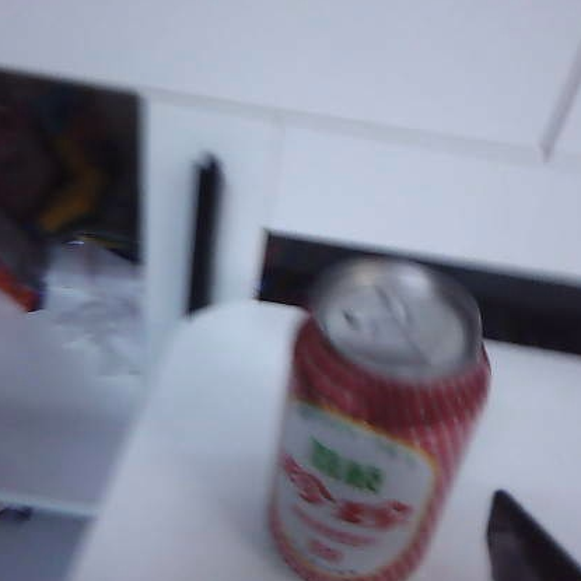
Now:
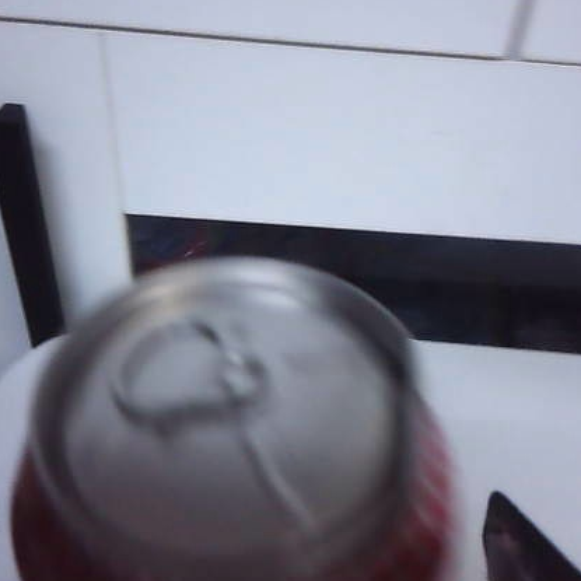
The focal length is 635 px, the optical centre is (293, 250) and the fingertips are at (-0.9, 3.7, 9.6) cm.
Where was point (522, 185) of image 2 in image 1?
[539, 235]
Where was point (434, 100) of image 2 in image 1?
[487, 175]
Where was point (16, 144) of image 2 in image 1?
[211, 180]
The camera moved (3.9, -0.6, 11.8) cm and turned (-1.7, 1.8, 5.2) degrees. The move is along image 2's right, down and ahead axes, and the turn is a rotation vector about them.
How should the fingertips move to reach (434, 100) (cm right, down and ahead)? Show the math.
In image 1: (487, 175)
Lens distortion: small
Without the rotation = (487, 175) rotated by (1.7, -1.8, -5.2) degrees = (458, 140)
Shift in y = 140 − 100 = 40 px
Pixels from centre = 140 − 250 = -110 px
Depth = (focal length × move down − pixels from centre × move ahead) ÷ shift = (635 × (-0.6) − (-110) × 11.8) ÷ 40 = (-381 − (-1298)) ÷ 40 = 917 ÷ 40 = 22.9 cm
Right of the camera = (x − centre x) × depth ÷ focal length = (434 − 293) × 22.9 ÷ 635 = 5.1 cm
Down from the camera = (y − centre y) × depth ÷ focal length = (100 − 250) × 22.9 ÷ 635 = -5.4 cm
From the fingertips = (right, down, depth) − fingertips = (5.1, -5.4, 22.9) − (-0.9, 3.7, 9.6) = (6.0, -9.1, 13.3) cm
Would closing now pinch that exact spot? no
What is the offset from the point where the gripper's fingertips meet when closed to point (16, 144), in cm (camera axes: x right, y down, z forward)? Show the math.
In image 1: (211, 180)
Lens distortion: small
Without the rotation = (211, 180) rotated by (1.7, -1.8, -5.2) degrees = (183, 169)
Shift in x = 183 − 16 = 167 px
Pixels from centre = 183 − 293 = -110 px
Depth = (focal length × move right − pixels from centre × move ahead) ÷ shift = (635 × 3.9 − (-110) × 11.8) ÷ 167 = (2476.5 − (-1298)) ÷ 167 = 3774.5 ÷ 167 = 22.6 cm
Right of the camera = (x − centre x) × depth ÷ focal length = (16 − 293) × 22.6 ÷ 635 = -9.9 cm
Down from the camera = (y − centre y) × depth ÷ focal length = (144 − 250) × 22.6 ÷ 635 = -3.8 cm
From the fingertips = (right, down, depth) − fingertips = (-9.9, -3.8, 22.6) − (-0.9, 3.7, 9.6) = (-9.0, -7.5, 13.0) cm
Would closing now pinch that exact spot? no
